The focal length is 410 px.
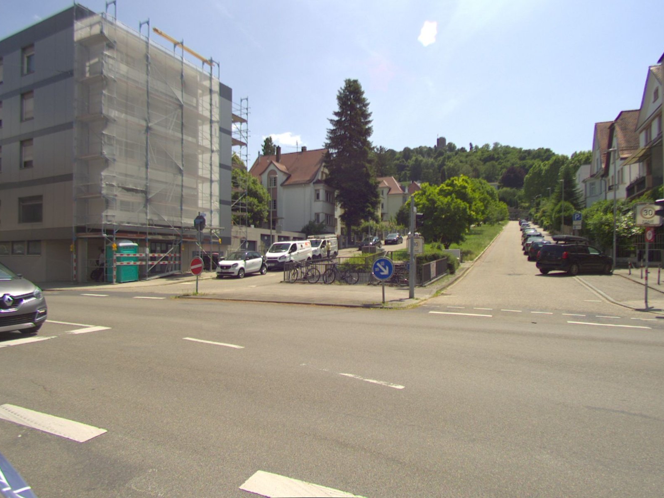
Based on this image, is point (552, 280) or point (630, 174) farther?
point (630, 174)

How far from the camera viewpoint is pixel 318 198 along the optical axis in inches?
2321

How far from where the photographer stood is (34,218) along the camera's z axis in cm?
2327

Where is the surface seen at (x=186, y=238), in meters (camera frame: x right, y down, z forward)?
(-10.21, -0.76, 28.63)

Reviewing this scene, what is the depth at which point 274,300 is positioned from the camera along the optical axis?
13.0 m

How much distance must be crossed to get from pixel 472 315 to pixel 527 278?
43.1 ft

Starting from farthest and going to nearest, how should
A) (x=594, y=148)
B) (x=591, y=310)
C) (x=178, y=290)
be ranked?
(x=594, y=148) > (x=178, y=290) > (x=591, y=310)

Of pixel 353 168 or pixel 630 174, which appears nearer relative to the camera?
pixel 630 174

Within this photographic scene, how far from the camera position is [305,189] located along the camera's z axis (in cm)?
5320

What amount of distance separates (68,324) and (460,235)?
31.3 metres

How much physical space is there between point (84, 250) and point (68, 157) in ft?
16.3

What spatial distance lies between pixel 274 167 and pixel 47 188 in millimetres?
33728

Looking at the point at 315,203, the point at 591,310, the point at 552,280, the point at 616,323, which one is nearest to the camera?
the point at 616,323

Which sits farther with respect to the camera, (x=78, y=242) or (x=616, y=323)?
(x=78, y=242)

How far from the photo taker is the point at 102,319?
966cm

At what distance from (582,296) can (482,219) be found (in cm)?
2245

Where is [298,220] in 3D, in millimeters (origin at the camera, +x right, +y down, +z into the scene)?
(-4414, -3605, 53624)

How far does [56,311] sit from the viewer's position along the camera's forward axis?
37.4 feet

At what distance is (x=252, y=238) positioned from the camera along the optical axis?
125ft

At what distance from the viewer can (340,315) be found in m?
9.95

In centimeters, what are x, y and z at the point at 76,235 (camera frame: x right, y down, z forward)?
(-1333, -70, 2113)

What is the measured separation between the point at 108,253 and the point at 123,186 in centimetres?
353

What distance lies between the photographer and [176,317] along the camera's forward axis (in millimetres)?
9909
